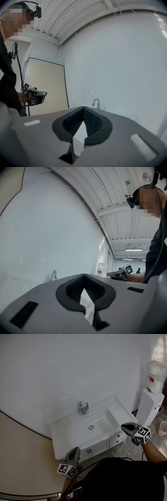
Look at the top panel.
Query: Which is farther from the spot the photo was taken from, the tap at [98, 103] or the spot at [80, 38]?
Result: the spot at [80, 38]
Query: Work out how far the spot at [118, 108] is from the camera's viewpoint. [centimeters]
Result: 51.7 cm
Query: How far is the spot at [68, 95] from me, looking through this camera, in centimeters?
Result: 113.1 cm
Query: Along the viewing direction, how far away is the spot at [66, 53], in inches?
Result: 51.3 in
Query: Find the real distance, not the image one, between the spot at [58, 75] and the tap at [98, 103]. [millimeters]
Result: 1087 mm
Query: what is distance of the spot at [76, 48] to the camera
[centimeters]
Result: 105.7 cm
